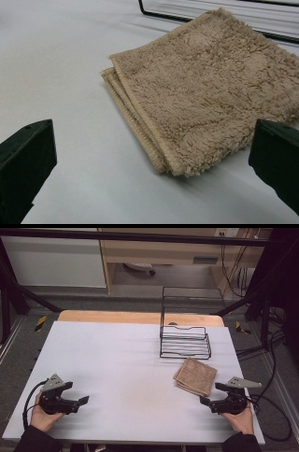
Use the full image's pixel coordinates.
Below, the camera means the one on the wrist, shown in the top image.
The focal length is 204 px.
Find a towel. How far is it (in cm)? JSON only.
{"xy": [221, 88], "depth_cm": 15.1}
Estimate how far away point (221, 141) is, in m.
0.13
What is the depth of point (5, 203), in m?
0.06
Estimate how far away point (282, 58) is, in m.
0.15
